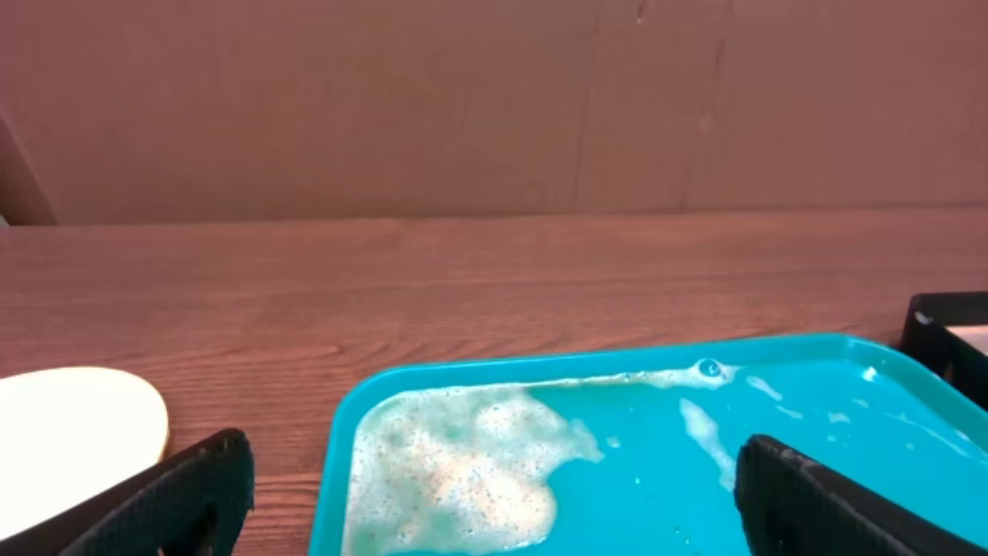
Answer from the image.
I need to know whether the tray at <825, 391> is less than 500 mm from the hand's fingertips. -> yes
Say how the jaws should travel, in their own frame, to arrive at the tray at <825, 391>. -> 233 mm to the right, 156 mm down, 213 mm forward
